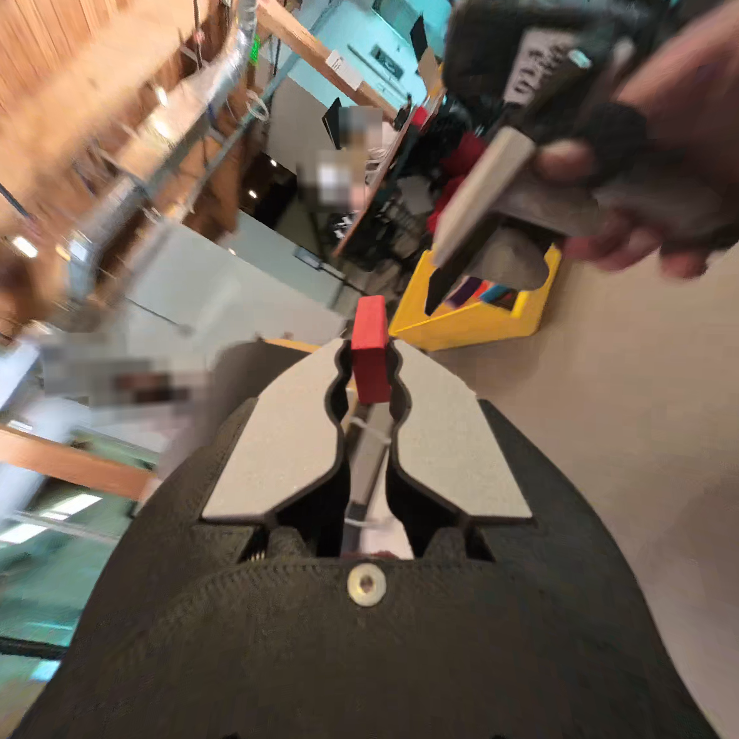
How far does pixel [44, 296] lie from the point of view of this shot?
Looks like 10.6 feet.
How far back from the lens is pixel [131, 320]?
About 13.4 feet from the camera.
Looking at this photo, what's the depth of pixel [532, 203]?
The depth is 0.5 feet.
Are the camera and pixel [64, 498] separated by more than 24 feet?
no
